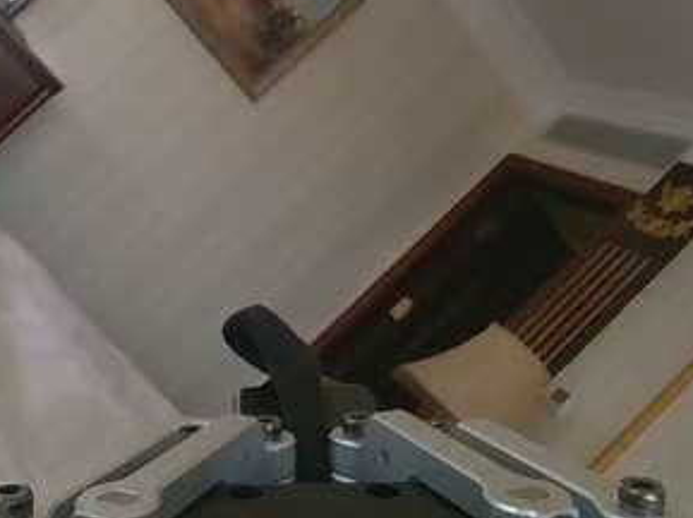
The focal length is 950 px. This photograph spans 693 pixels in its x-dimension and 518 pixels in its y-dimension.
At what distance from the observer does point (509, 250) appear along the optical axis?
4.111 m

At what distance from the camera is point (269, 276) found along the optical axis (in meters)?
3.885

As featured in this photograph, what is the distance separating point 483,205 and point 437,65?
611 millimetres

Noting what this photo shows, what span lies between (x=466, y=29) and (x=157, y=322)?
175.1cm

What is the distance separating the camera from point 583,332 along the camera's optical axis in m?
3.092

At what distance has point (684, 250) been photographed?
10.193ft

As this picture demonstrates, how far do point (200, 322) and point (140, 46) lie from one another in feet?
3.707

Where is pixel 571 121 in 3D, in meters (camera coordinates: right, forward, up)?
(0.933, 4.035, 0.581)

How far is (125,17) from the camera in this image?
3371 millimetres

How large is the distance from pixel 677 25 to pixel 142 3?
6.118 ft

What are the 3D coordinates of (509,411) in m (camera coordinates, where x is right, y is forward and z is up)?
(0.448, 2.745, -0.421)

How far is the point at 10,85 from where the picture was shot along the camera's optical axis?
9.298 feet

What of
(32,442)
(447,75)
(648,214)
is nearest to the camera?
(32,442)

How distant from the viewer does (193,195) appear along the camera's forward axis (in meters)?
3.656

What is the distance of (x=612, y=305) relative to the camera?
10.167ft

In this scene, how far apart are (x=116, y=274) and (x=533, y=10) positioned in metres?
1.992

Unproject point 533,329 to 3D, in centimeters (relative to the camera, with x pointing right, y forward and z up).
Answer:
(60.9, 322.9, -22.8)

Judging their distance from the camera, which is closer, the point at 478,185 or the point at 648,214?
the point at 648,214

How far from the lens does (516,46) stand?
4062 mm

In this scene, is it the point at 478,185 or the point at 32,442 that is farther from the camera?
the point at 478,185

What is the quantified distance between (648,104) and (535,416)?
1.443 meters

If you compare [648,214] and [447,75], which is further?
[447,75]

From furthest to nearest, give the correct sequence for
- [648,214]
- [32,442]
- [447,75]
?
[447,75], [648,214], [32,442]
